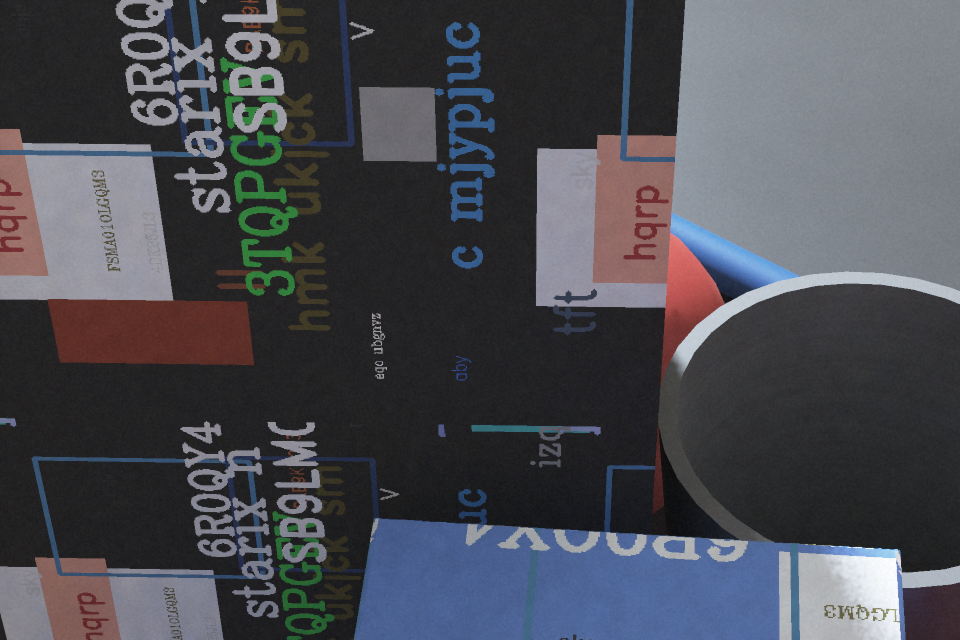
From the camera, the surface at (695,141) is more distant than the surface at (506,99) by 30.4cm.
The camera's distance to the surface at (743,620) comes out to 30.1cm.
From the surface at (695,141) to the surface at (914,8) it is 8.9cm.
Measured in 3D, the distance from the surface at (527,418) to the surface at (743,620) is 4.4cm.
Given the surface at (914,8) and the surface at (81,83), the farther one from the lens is the surface at (914,8).
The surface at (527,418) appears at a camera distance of 32.0cm.
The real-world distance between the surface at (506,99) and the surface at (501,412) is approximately 5.7cm.
